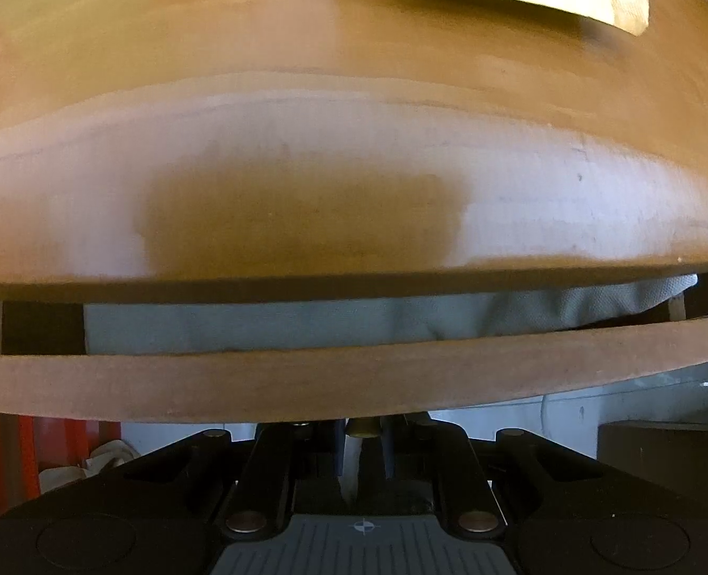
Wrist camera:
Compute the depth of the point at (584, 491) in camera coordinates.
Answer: 6.2 cm
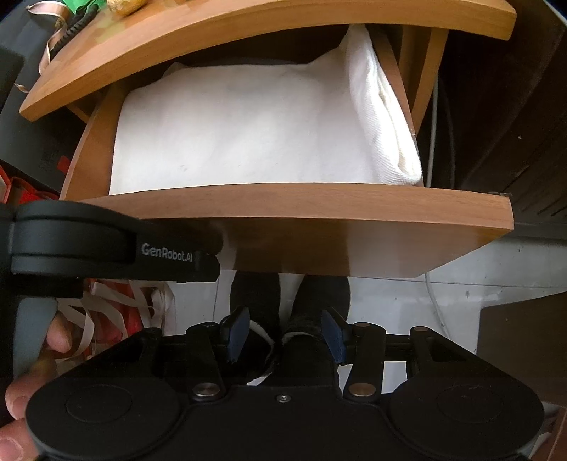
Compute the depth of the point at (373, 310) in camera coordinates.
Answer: 48.4 cm
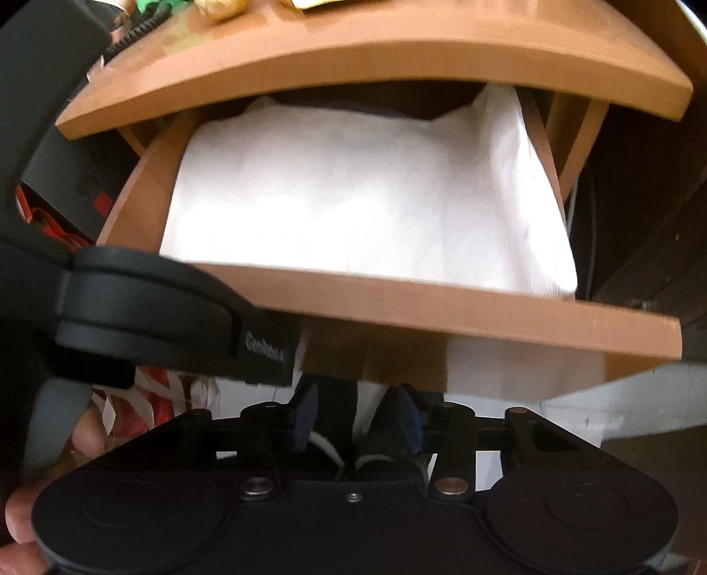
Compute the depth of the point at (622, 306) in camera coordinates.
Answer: 27.0 cm
